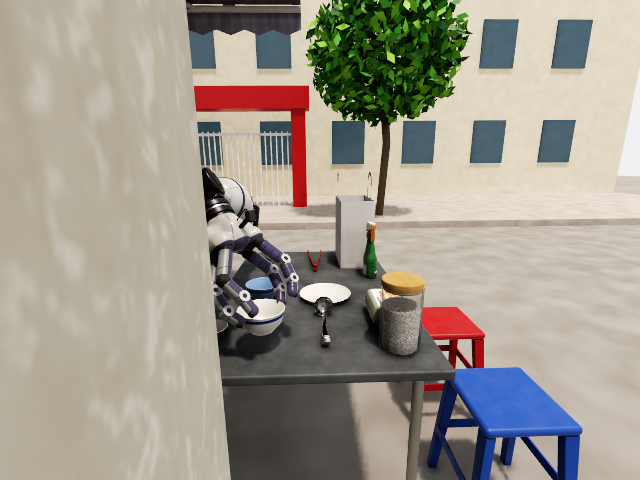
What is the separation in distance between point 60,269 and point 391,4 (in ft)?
20.420

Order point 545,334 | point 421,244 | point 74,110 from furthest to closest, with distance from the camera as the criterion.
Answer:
point 421,244, point 545,334, point 74,110

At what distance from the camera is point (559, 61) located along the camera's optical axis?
1015.4 cm

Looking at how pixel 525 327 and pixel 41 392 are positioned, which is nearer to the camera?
pixel 41 392

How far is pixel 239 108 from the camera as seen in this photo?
7.415 metres

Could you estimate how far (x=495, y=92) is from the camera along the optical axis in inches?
407.95

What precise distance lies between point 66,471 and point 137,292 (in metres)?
0.120

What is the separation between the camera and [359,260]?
1349 mm

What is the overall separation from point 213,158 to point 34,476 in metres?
11.302

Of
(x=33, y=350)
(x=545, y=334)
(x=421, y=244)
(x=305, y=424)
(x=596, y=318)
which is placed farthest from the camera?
(x=421, y=244)

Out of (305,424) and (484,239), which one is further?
(484,239)

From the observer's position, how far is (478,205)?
8.029m

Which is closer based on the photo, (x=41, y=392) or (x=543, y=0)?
(x=41, y=392)

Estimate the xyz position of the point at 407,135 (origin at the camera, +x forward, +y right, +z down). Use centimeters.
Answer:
(1054.8, 296.0, -353.5)

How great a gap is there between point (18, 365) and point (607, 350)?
9.130 ft

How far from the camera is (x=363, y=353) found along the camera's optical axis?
0.750m

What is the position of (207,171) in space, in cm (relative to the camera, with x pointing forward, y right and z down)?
(77.3, -27.9, -17.0)

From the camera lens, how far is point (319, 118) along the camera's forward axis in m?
10.386

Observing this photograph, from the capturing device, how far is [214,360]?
461 millimetres

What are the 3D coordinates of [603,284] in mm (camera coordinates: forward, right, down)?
(3077, 2798, 439)

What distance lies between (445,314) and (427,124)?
1035.7 centimetres

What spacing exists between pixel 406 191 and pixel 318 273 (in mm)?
10369

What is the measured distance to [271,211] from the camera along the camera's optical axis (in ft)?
23.900
